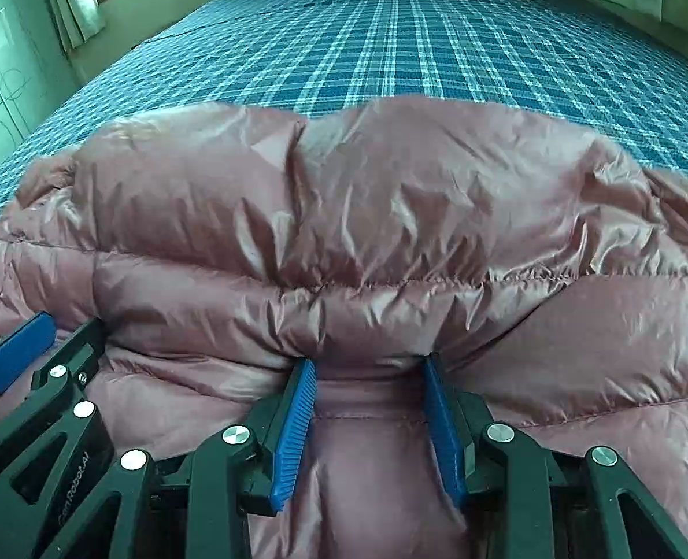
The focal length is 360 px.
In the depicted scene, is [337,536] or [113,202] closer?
[337,536]

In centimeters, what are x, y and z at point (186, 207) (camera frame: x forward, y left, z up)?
(12.4, 6.1, 2.7)

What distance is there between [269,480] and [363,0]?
30.85 inches

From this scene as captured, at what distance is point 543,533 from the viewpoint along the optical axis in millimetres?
42

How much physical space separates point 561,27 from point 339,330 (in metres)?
0.678

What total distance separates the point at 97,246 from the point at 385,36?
0.411m

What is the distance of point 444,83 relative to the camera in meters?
0.269

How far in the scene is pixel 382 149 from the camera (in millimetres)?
125

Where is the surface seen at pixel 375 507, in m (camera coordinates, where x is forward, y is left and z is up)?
(0.086, -0.008, -0.065)

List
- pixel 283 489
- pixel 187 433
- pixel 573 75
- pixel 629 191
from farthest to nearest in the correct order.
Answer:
pixel 573 75, pixel 629 191, pixel 187 433, pixel 283 489

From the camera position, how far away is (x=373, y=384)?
0.112 m

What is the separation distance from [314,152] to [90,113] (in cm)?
49.5

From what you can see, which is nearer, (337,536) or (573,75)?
(337,536)

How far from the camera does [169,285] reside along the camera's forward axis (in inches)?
4.71

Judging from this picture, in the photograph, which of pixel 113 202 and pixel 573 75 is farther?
pixel 573 75

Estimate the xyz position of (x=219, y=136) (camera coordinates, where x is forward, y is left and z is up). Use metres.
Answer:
(0.142, 0.056, 0.063)

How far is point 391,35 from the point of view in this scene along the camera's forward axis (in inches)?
14.58

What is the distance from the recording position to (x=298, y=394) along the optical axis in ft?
0.312

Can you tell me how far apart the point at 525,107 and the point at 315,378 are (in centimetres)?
26.5

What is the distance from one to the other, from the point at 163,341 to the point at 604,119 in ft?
1.155

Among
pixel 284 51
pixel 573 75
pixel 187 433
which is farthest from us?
pixel 284 51

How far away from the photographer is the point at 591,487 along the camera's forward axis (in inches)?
1.97

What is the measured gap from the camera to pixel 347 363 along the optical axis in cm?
11.1
